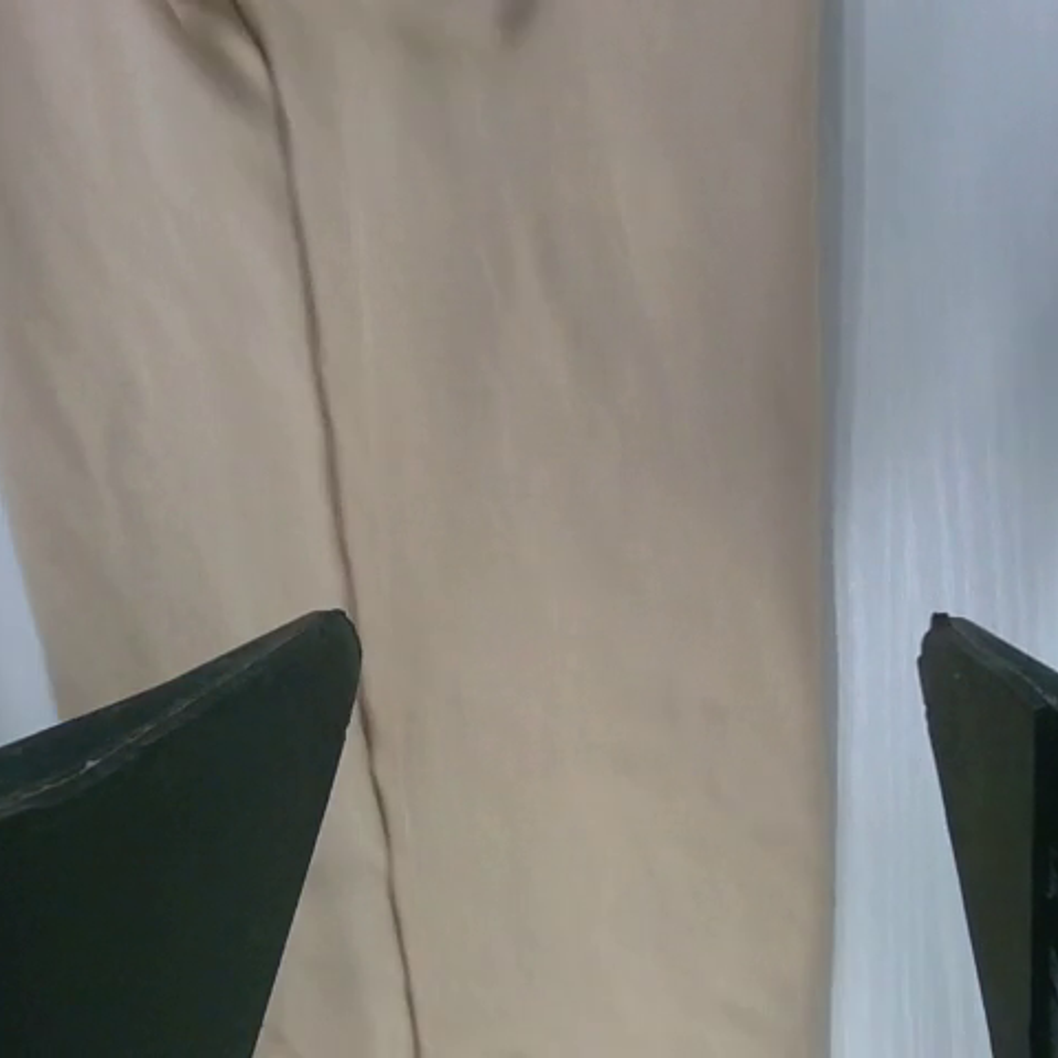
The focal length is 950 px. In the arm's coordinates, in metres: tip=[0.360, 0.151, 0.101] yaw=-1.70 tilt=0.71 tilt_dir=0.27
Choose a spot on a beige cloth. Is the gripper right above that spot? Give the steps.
Beige cloth: at (384, 243)
Where the gripper would land: (758, 520)
Gap right in the image ≈ -0.099 m
Gap up in the image ≈ 0.068 m
Image right, in the arm's axes = (cos(yaw), sin(yaw)) = (cos(-1.70), sin(-1.70)) = (-0.129, -0.992)
Image up, in the arm's axes = (-sin(yaw), cos(yaw)) = (0.992, -0.129)
Move = gap right * image right + gap up * image up = -0.099 * (-0.129, -0.992) + 0.068 * (0.992, -0.129) = (0.080, 0.089) m
Goal = tip + move = (0.360, 0.151) + (0.080, 0.089) = (0.440, 0.240) m
Distance to move = sqrt(0.080^2 + 0.089^2) = 0.120 m
Lined up (within 0.02 m)? 0.120 >= 0.02, so no
